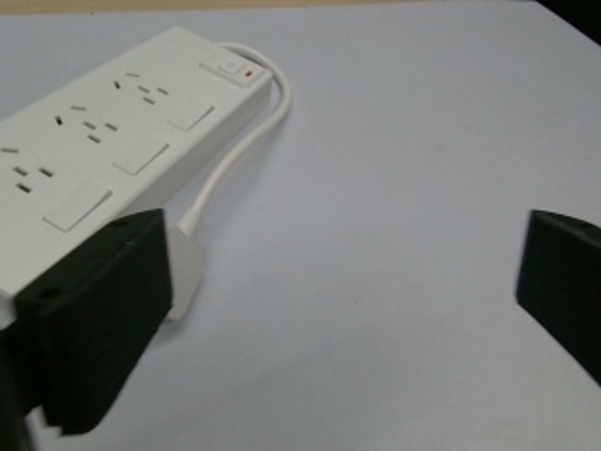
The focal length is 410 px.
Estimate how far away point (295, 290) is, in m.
0.219
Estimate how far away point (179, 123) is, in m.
0.241
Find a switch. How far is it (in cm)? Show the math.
Position in the image: (92, 192)
Edge pixels: (54, 225), (103, 184)
Apparent size = √((103 - 54)² + (225 - 184)²) = 64 px
Actual size ≈ 2.9 cm
Distance = focal length · actual size / apparent size = 410 · 2.9 / 64 = 18.6 cm
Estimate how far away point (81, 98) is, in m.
0.235
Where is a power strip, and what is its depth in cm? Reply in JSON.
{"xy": [83, 162], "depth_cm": 20.9}
